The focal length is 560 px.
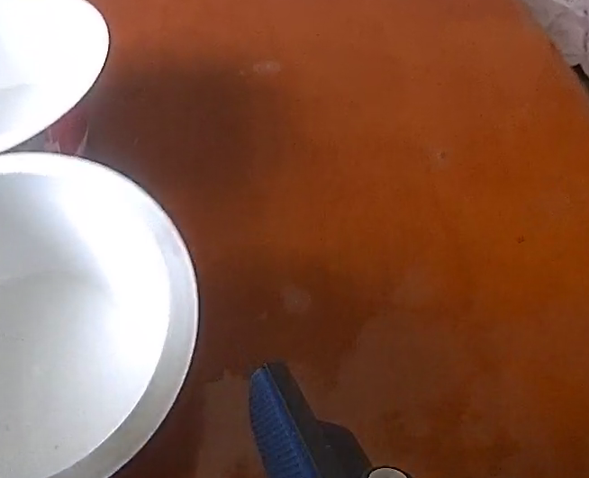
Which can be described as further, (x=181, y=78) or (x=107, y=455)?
(x=181, y=78)

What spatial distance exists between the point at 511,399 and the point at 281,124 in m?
0.15

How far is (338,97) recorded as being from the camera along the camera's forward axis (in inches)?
10.35

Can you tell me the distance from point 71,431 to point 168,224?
73 mm

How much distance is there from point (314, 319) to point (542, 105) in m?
0.19

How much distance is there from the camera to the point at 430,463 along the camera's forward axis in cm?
17.3

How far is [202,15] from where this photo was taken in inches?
11.48

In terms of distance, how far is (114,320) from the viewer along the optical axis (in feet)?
0.58

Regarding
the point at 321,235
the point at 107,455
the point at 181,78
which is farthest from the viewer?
the point at 181,78

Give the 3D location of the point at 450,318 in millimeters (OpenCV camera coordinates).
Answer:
(60, 29, 204)

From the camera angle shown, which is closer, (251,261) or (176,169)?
(251,261)

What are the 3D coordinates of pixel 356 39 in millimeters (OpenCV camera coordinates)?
(38, -107, 292)

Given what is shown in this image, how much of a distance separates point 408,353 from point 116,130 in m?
0.16

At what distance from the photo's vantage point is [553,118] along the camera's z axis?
0.28 metres

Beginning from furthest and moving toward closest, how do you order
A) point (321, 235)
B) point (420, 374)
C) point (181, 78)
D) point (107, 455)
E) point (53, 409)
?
point (181, 78)
point (321, 235)
point (420, 374)
point (53, 409)
point (107, 455)

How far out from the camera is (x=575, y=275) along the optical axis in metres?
0.22

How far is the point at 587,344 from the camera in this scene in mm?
205

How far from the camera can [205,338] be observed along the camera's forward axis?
7.39 inches

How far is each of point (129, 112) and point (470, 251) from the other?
163 millimetres

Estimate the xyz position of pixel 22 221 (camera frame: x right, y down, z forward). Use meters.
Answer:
(-0.086, -0.005, 0.161)

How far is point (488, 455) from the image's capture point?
0.580ft

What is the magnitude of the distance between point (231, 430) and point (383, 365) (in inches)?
2.24

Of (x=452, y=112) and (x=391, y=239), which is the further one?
(x=452, y=112)
